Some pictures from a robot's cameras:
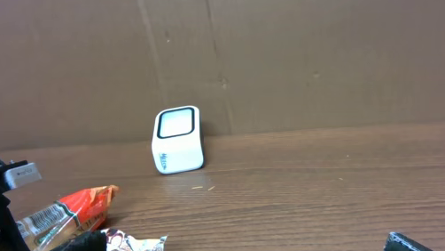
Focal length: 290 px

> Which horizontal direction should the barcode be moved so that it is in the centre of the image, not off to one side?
right
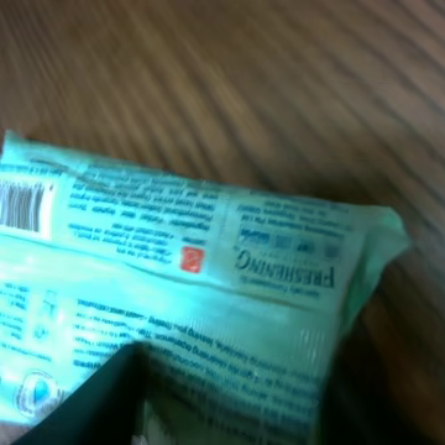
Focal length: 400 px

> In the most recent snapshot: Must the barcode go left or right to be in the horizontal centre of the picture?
right
